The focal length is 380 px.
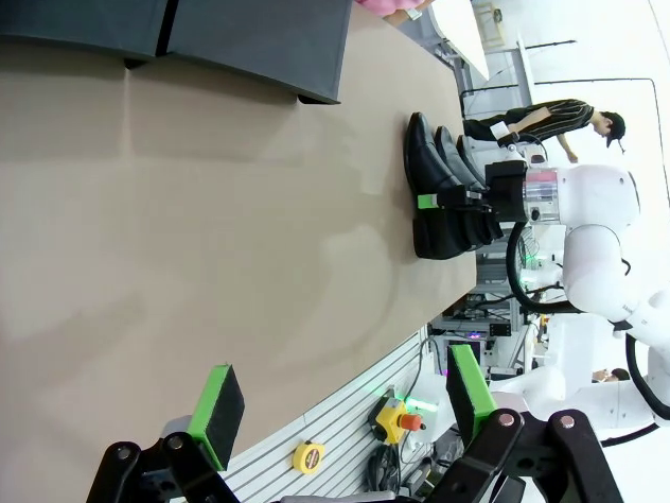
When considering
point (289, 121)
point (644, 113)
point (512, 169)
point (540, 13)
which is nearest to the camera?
point (289, 121)

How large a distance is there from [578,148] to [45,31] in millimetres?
3795

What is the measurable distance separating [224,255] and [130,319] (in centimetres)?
11.2

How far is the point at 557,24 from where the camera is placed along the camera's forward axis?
2.984 meters

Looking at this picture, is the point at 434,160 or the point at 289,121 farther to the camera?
the point at 434,160

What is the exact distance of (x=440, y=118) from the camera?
83.0cm

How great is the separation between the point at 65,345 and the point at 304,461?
50.3 cm

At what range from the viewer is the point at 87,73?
0.780 feet

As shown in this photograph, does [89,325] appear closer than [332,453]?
Yes

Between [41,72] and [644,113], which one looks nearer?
[41,72]

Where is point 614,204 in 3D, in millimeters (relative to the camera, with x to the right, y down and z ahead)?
(380, -66, 426)

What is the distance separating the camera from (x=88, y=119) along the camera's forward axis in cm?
24.4

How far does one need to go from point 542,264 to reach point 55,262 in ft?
10.186

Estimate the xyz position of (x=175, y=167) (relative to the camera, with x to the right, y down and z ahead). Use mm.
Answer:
(-139, -74, 313)

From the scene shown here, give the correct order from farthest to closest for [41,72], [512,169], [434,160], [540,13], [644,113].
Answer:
[540,13], [644,113], [434,160], [512,169], [41,72]

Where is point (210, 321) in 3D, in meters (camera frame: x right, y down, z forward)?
(-0.115, 0.064, 0.340)

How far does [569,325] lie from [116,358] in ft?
9.643

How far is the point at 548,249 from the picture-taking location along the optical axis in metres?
2.941

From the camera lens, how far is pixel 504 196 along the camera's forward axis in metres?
0.533

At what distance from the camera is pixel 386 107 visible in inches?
24.43

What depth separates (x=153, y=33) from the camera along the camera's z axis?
0.220 metres

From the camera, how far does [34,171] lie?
0.211 m

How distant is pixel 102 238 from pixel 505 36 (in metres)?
4.315
